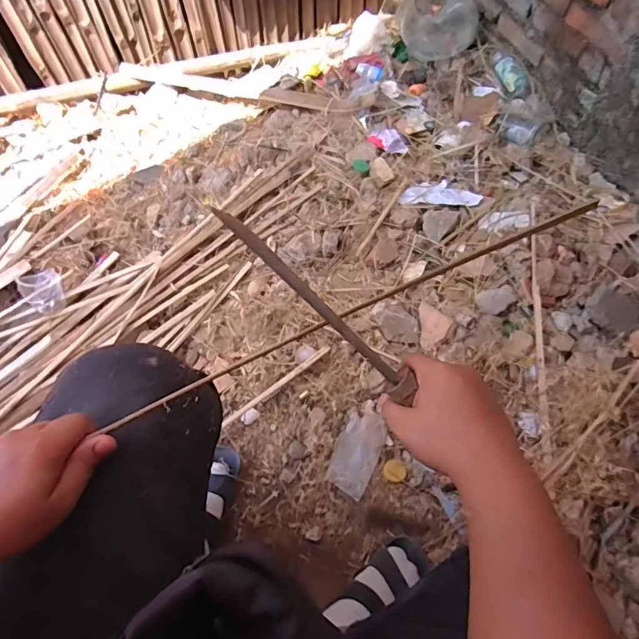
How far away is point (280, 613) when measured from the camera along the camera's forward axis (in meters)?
0.306

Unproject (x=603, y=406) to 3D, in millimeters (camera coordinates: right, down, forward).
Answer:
(469, 143, 728)

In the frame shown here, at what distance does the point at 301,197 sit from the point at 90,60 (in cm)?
73.5

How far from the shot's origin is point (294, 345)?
2.858 feet

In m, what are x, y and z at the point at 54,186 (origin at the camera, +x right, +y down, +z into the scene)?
(-0.661, -0.331, 1.100)

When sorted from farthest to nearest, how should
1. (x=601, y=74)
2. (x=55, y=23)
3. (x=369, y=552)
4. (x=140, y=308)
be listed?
(x=55, y=23)
(x=601, y=74)
(x=140, y=308)
(x=369, y=552)

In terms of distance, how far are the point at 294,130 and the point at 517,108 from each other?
59.3 centimetres

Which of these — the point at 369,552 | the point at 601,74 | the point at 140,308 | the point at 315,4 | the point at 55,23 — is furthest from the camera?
the point at 315,4

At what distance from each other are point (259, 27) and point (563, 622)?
152.4 cm

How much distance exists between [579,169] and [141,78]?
1.204 meters

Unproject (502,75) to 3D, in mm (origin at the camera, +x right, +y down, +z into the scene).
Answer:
(507, -677, 1223)

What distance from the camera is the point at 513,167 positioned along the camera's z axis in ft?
3.628

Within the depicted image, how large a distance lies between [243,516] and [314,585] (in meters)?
0.160

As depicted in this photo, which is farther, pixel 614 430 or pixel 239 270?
pixel 239 270

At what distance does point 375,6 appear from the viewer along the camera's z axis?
138.0 centimetres

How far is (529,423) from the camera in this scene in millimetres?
764

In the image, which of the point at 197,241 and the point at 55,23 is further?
the point at 55,23

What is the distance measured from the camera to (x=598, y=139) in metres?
1.077

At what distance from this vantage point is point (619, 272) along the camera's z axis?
92.7 centimetres

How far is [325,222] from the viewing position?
102.9 centimetres

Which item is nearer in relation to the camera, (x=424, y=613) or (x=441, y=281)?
(x=424, y=613)

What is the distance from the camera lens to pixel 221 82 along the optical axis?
1296mm

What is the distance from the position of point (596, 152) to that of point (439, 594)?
112.4 centimetres
